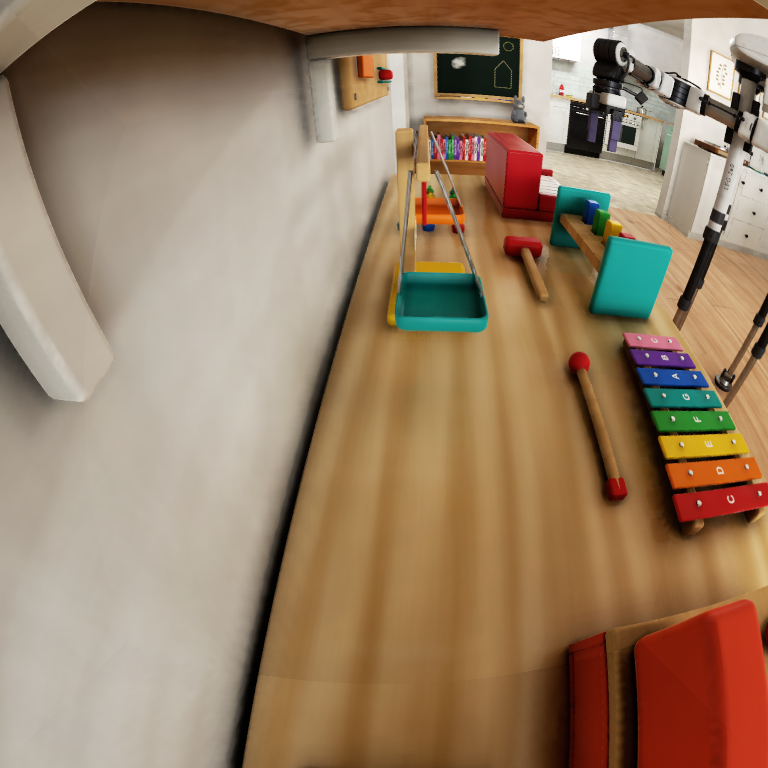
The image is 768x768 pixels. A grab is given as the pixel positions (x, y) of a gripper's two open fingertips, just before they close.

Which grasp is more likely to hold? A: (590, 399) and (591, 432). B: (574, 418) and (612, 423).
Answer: B

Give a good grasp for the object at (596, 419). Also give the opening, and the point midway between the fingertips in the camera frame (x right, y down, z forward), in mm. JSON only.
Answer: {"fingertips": [[580, 423], [608, 422]], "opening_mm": 34, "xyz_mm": [222, 41, 359]}

